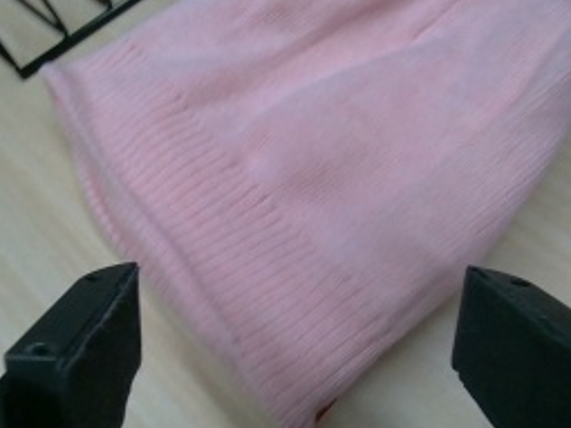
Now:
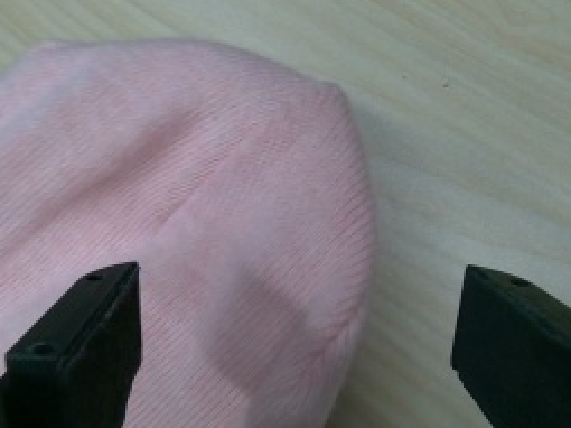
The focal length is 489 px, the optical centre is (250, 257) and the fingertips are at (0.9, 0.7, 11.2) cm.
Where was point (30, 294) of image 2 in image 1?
[305, 82]
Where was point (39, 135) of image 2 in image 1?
out of view
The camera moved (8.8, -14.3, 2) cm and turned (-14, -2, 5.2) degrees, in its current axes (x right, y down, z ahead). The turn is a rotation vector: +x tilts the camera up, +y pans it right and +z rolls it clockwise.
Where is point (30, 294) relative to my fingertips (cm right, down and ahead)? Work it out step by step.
Match in image 1: (305, 82)
Lens distortion: small
Corrected for the turn = (305, 82) rotated by (14, 2, -5.2) degrees = (307, -76)
Shift in y = -76 − 294 = -370 px
Pixels from centre = -76 − 257 = -333 px
Depth = (focal length × move down − pixels from centre × move ahead) ÷ shift = (489 × (-14.3) − (-333) × 2) ÷ (-370) = (-6992.7 − (-666)) ÷ (-370) = -6326.7 ÷ (-370) = 17.1 cm
Right of the camera = (x − centre x) × depth ÷ focal length = (30 − 250) × 17.1 ÷ 489 = -7.7 cm
Down from the camera = (y − centre y) × depth ÷ focal length = (294 − 257) × 17.1 ÷ 489 = 1.3 cm
Offset = (right, down, depth) − fingertips = (-7.7, 1.3, 17.1) − (0.9, 0.7, 11.2) = (-8.6, 0.6, 5.9) cm
Between the fingers? no
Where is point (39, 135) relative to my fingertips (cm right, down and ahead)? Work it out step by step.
Match in image 1: out of view, so can't triangulate
Depth ≈ 17.8 cm
Right of the camera = (x − centre x) × depth ÷ focal length = (39 − 250) × 17.8 ÷ 489 = -7.7 cm
Down from the camera = (y − centre y) × depth ÷ focal length = (135 − 257) × 17.8 ÷ 489 = -4.4 cm
Offset = (right, down, depth) − fingertips = (-7.7, -4.4, 17.8) − (0.9, 0.7, 11.2) = (-8.6, -5.1, 6.6) cm
Between the fingers? no
